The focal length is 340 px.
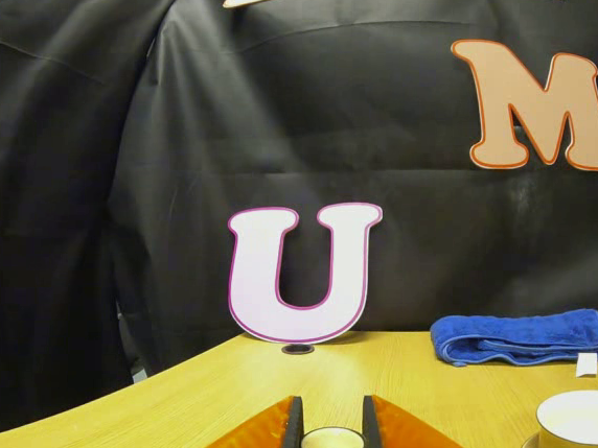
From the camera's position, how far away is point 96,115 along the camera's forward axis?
2.165 feet

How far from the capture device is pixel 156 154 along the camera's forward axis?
27.35 inches

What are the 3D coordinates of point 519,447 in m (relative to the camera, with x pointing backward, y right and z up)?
(-0.173, 0.179, -0.211)

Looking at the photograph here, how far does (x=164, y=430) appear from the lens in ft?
0.809

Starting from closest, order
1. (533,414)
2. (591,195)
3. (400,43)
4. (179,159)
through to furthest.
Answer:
(533,414), (591,195), (400,43), (179,159)

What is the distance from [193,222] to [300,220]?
22.5cm

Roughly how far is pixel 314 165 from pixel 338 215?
0.415 ft

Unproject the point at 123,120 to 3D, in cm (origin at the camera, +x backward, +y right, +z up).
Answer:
(-72.2, -44.2, 29.7)

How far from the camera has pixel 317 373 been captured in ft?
1.415

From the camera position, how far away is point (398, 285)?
62.2 centimetres

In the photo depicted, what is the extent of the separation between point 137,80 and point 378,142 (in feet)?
2.138

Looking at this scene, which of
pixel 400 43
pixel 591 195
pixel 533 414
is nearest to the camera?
pixel 533 414

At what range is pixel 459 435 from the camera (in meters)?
0.220

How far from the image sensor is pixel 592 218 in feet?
1.509

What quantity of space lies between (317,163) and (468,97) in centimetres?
33.8

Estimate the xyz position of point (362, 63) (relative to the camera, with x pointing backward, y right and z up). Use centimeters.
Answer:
(-61.6, 12.0, 38.4)

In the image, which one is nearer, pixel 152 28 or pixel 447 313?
pixel 447 313

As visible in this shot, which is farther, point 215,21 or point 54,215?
point 215,21

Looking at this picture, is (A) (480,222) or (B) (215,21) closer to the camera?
(A) (480,222)

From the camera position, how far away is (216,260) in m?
0.669

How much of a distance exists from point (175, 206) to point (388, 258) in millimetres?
459

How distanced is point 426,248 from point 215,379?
0.452 m

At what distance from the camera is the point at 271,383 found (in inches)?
15.43
